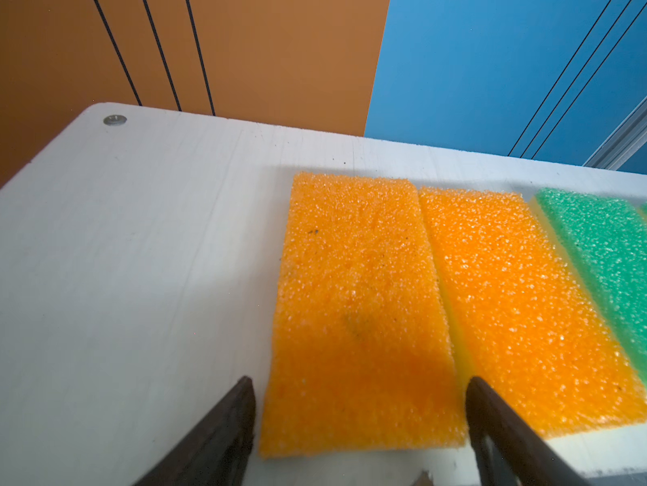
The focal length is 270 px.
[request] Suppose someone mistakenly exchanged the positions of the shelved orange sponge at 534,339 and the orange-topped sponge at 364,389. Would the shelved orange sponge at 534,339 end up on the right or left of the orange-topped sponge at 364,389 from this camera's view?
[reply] left
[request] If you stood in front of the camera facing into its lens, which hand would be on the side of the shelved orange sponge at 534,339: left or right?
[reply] left
